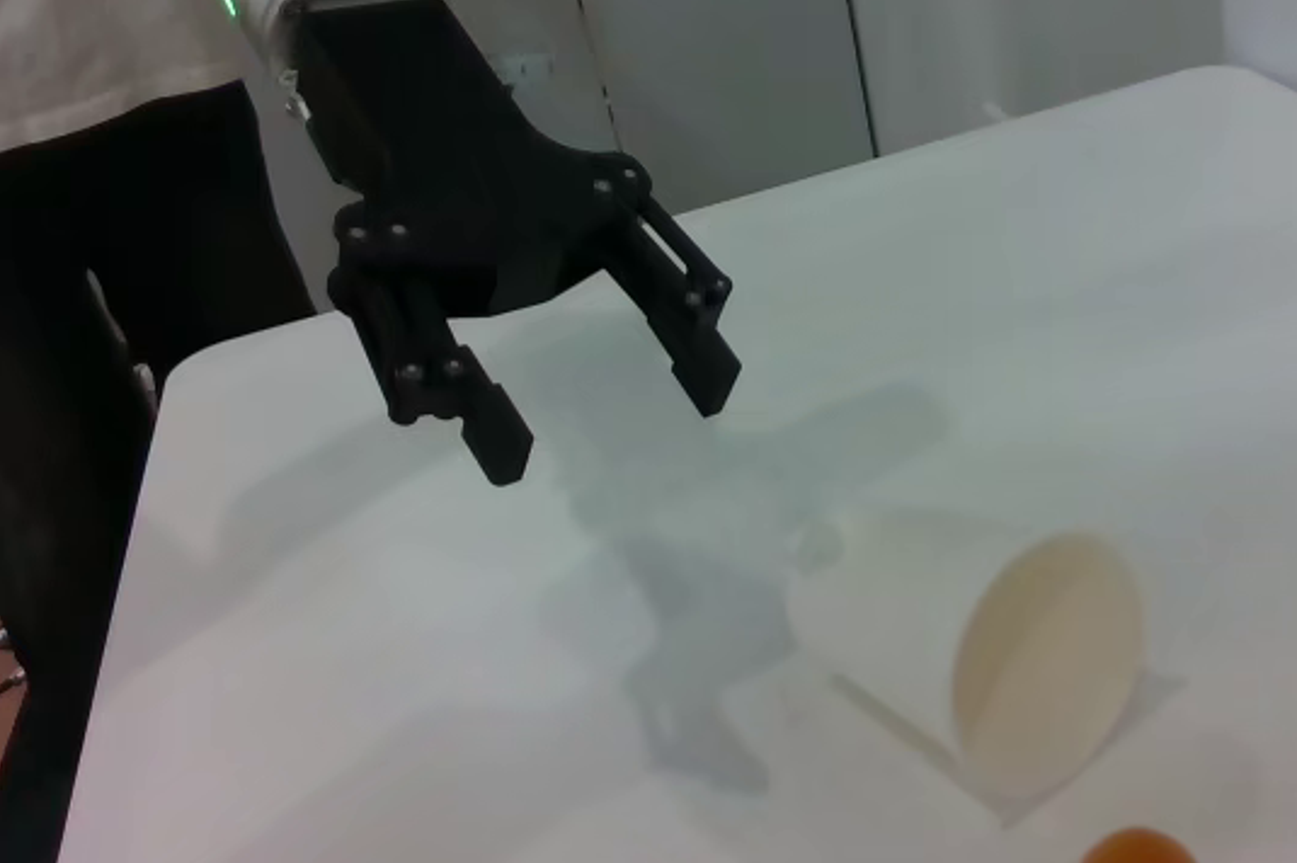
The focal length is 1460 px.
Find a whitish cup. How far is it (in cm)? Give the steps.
Position in the image: (997, 638)
Endpoints: (794, 627), (1136, 679)
Size in pixels = √((1136 − 794)² + (679 − 627)²) = 346 px
True size ≈ 11.1 cm
Depth = focal length × true size / size in pixels = 1460 × 11.1 / 346 = 46.8 cm
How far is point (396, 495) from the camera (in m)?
0.60
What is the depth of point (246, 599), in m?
0.56
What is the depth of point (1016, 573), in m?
0.48
